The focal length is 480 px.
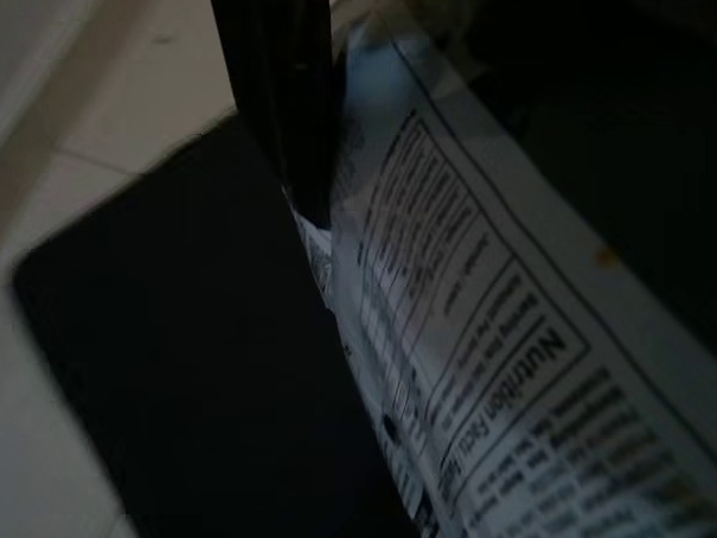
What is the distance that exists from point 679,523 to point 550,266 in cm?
3.2

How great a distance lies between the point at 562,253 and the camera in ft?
0.209

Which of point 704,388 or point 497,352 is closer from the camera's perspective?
point 704,388

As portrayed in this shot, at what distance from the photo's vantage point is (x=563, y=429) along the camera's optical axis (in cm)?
6.5

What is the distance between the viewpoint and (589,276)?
62mm

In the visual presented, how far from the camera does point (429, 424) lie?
0.081m

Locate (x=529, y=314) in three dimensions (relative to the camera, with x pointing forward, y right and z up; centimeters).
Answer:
(6.7, 2.4, -0.6)

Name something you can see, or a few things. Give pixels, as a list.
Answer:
- printed packet [485,351]
- dark mat [199,386]

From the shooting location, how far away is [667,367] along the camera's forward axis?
0.055 m

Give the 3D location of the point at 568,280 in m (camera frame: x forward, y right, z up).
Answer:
(0.063, 0.028, -0.001)

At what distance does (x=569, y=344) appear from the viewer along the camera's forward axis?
2.48 inches

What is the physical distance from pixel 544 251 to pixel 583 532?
0.037 meters

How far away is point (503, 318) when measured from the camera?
7.0cm

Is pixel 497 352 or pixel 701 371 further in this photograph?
pixel 497 352

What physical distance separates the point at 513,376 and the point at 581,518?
0.78 inches

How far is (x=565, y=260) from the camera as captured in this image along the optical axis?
6.3cm
